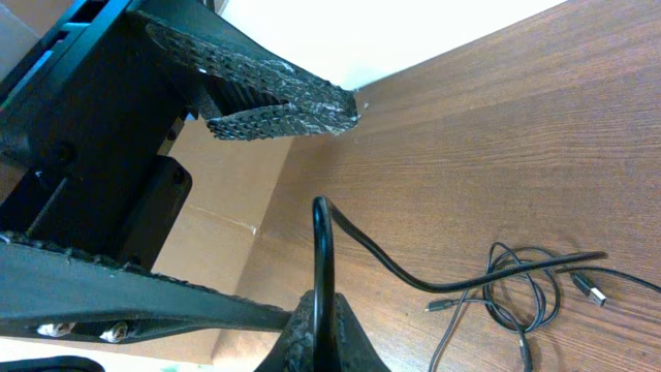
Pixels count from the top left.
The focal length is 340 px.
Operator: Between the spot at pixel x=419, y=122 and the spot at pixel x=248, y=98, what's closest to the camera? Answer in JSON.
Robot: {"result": "spot at pixel x=248, y=98"}
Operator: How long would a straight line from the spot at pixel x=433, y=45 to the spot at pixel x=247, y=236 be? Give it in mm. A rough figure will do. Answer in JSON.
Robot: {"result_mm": 720}
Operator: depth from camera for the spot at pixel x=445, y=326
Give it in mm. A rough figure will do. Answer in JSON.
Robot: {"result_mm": 416}
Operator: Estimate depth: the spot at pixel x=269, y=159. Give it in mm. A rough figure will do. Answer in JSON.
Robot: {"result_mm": 1055}
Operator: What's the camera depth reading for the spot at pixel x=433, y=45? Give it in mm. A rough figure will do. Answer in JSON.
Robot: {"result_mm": 632}
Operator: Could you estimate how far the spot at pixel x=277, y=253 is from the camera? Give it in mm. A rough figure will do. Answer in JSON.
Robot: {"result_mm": 867}
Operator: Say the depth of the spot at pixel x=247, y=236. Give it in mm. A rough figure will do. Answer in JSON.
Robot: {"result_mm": 1017}
